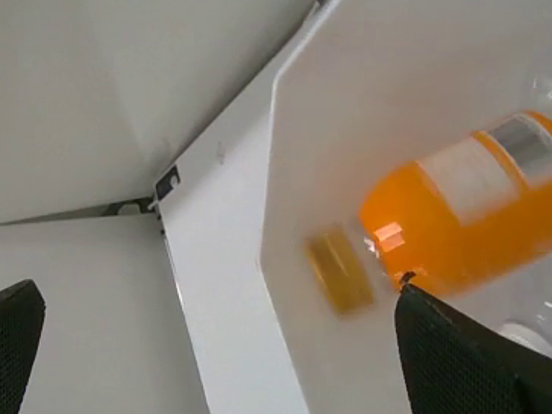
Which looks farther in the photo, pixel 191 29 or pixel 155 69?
pixel 155 69

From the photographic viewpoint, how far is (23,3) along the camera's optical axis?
530 mm

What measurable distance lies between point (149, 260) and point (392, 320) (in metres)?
0.915

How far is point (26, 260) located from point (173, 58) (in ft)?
1.765

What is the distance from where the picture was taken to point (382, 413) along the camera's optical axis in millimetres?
281

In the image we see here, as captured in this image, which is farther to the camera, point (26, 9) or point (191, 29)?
point (191, 29)

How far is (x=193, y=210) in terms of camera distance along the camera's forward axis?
0.986 m

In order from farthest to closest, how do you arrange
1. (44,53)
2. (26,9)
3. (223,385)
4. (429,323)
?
(223,385) → (44,53) → (26,9) → (429,323)

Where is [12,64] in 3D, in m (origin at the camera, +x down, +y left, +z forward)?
(-0.150, 0.277, 0.611)

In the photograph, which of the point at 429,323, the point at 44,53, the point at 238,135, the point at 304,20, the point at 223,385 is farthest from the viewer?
the point at 223,385

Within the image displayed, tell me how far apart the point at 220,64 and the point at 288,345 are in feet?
1.760

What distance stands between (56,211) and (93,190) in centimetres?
9.4

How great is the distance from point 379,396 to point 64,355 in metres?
0.861

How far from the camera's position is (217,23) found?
0.660 meters

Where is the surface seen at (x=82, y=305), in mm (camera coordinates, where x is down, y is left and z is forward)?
(180, 353, 1059)

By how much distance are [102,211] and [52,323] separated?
23.5 cm

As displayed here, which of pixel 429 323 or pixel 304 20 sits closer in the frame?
pixel 429 323

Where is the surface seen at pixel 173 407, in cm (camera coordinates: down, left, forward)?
(37.2, 19.1, 108.2)

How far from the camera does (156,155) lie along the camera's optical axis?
970 millimetres

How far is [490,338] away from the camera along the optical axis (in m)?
0.107

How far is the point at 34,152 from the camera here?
0.810 m

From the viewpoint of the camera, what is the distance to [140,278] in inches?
44.56

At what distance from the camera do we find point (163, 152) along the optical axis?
3.165 feet
